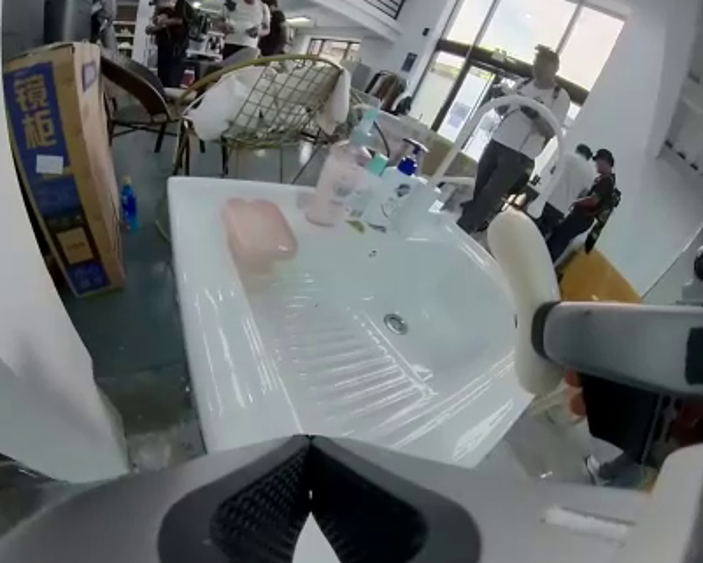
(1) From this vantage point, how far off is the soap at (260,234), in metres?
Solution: ~0.325 m
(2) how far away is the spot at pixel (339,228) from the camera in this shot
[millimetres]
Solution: ~478 mm
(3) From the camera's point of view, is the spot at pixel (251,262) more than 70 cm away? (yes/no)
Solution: no
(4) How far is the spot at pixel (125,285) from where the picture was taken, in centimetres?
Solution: ~68.8 cm
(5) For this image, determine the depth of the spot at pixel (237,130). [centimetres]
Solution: ~66.9 cm
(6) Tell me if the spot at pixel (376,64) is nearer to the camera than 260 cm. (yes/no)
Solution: no
